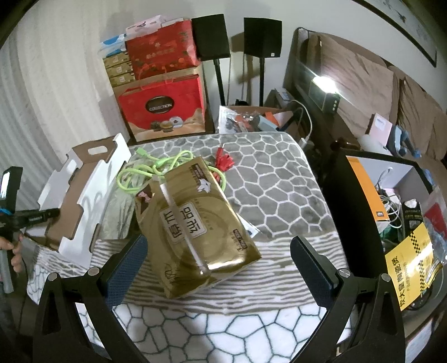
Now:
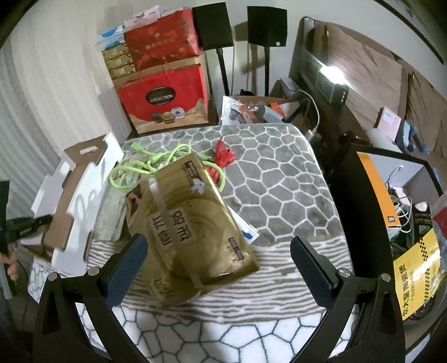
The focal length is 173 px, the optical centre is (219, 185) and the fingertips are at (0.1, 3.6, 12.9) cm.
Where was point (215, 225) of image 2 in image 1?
[221, 219]
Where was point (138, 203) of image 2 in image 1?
[148, 202]
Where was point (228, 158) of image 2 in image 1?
[227, 164]
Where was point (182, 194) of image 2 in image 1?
[190, 193]
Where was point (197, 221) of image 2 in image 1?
[204, 216]
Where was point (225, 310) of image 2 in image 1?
[229, 302]
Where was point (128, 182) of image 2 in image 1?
[134, 185]
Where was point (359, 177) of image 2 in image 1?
[349, 179]
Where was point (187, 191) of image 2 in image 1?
[194, 190]
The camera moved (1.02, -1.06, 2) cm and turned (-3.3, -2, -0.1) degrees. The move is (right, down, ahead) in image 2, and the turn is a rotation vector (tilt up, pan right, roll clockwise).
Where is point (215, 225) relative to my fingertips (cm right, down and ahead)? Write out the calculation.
Same point in image 1: (221, 219)
Lens distortion: small
With the camera's turn undone = (221, 219) rotated by (3.3, 2, 0.1) degrees = (227, 209)
Parallax in y = 209 - 225 = -16 px
Pixels from centre = 209 - 185 = 24 px
Depth = (focal length * move down - pixels from centre * move ahead) / parallax = (173 * (-1.06) - 24 * 2) / (-16) = (-183.38 - 48) / (-16) = -231.38 / (-16) = 14.5 cm
Right of the camera = (x - centre x) * depth / focal length = (215 - 219) * 14.5 / 173 = -0.3 cm
Down from the camera = (y - centre y) * depth / focal length = (225 - 185) * 14.5 / 173 = 3.4 cm
Offset = (right, down, depth) - fingertips = (-0.3, 3.4, 14.5) - (0.1, 3.6, 12.9) = (-0.4, -0.2, 1.6) cm
Would closing now pinch that exact spot? maybe
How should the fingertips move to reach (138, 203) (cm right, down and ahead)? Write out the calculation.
Same point in image 1: (148, 202)
Lens distortion: too large to triangulate
Depth ~ 15.6 cm
Right of the camera ~ -8.0 cm
Down from the camera ~ 1.8 cm
Offset = (right, down, depth) - fingertips = (-8.0, 1.8, 15.6) - (0.1, 3.6, 12.9) = (-8.1, -1.8, 2.7) cm
Would closing now pinch that exact spot? no
